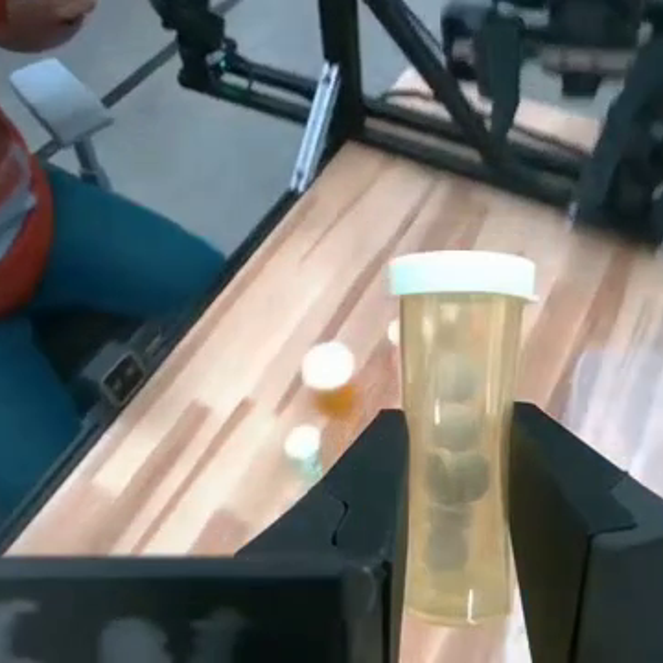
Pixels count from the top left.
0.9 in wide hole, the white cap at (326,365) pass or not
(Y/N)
N

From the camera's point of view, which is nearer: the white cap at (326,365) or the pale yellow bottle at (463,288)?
the pale yellow bottle

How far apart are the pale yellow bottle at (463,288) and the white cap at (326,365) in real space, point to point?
Somewhere around 43.8 cm.

